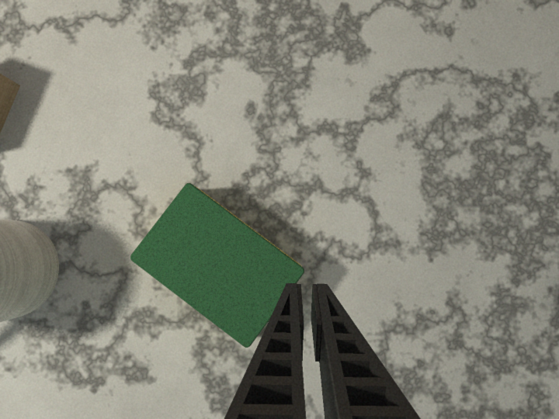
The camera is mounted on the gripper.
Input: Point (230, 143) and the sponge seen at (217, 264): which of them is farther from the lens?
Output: Point (230, 143).
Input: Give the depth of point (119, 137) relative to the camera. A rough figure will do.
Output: 0.35 m.
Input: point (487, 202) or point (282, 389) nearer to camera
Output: Point (282, 389).
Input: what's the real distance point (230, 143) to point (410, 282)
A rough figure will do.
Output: 0.19 m.
